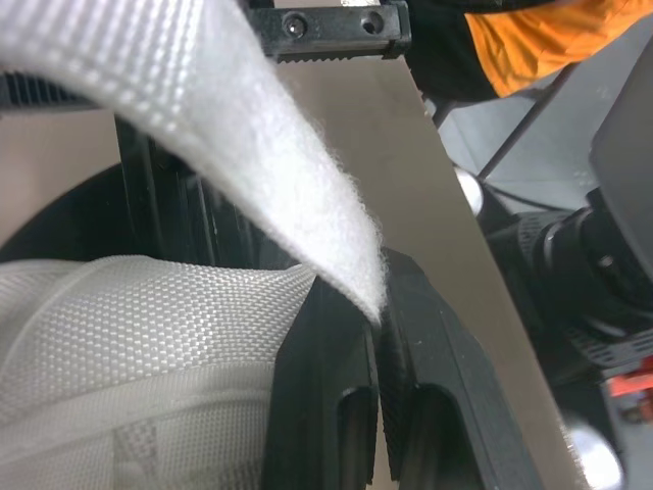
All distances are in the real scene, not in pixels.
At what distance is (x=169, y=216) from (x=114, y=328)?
0.03 m

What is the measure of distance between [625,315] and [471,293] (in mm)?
168

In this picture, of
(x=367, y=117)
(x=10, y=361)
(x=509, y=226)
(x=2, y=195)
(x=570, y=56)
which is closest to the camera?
(x=10, y=361)

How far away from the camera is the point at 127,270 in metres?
0.09

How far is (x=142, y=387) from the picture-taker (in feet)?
0.23

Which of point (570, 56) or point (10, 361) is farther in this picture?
point (570, 56)

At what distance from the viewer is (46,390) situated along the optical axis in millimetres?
70

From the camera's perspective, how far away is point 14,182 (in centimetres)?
13.5

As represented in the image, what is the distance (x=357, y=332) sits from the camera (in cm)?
6.6

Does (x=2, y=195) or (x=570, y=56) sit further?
(x=570, y=56)

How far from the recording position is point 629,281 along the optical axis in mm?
252

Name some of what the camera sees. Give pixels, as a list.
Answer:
- loose white strap (203, 133)

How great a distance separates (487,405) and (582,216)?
11.02 inches

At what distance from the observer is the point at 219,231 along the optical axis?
0.10m

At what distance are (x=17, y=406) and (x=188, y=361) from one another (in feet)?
0.10

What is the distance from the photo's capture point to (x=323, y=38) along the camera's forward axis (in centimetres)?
9.4

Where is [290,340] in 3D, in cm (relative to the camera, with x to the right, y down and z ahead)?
(-0.7, 1.7, 6.9)

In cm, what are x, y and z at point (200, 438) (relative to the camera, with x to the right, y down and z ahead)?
(-2.1, 3.2, 6.5)
